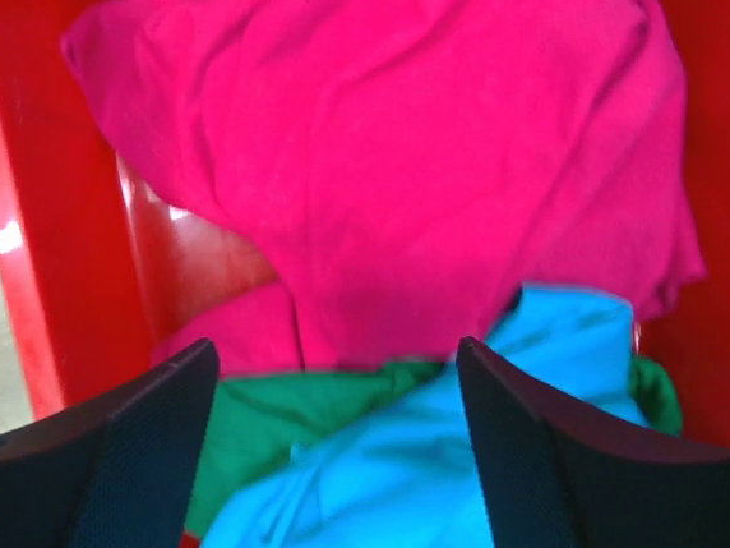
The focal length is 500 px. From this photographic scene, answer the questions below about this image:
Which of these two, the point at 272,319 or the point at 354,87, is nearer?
the point at 354,87

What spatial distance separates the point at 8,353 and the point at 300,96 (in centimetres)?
19.8

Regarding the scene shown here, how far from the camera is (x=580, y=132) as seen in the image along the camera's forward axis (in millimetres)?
193

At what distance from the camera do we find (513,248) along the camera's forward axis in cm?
20.2

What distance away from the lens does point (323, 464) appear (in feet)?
0.678

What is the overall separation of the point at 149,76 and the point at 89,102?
0.096 ft

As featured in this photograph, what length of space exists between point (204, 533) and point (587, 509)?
0.209 meters

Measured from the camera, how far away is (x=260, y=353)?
23.7 centimetres

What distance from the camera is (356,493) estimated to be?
0.195m

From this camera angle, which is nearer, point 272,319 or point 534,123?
point 534,123

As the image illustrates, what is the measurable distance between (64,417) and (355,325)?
5.54 inches

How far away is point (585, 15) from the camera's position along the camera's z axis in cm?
19.2

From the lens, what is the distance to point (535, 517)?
87 mm

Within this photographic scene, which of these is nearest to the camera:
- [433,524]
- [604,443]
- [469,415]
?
[604,443]

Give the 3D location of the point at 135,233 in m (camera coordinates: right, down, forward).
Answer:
(-0.113, -0.020, 0.244)

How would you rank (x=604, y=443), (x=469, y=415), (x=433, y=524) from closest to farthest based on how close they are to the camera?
(x=604, y=443), (x=469, y=415), (x=433, y=524)

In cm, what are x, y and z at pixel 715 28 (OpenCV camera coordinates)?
(13.7, -9.6, 19.8)

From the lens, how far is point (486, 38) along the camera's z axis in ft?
0.643

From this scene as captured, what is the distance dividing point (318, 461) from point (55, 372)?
0.108 meters

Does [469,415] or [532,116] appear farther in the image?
[532,116]

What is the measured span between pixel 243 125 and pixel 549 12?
5.12 inches

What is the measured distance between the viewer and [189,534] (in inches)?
8.91

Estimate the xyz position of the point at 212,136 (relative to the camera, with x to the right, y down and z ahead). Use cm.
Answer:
(-6.8, -6.1, 22.2)
